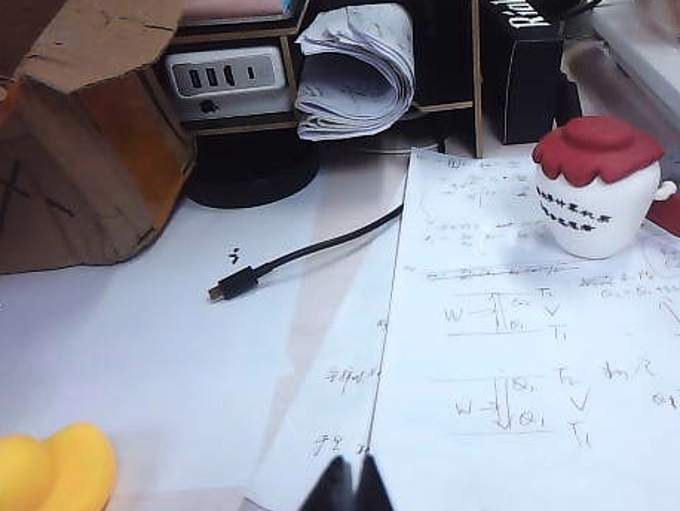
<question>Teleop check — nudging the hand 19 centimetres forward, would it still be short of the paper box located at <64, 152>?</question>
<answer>yes</answer>
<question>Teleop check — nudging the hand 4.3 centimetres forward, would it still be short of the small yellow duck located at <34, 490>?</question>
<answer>yes</answer>
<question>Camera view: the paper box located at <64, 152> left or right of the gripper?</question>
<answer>left</answer>
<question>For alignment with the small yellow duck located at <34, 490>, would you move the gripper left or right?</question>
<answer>left</answer>
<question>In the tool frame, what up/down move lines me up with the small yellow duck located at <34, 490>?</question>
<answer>down by 12.9 centimetres</answer>
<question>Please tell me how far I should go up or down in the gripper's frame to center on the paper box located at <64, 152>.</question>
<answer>down by 8.2 centimetres</answer>
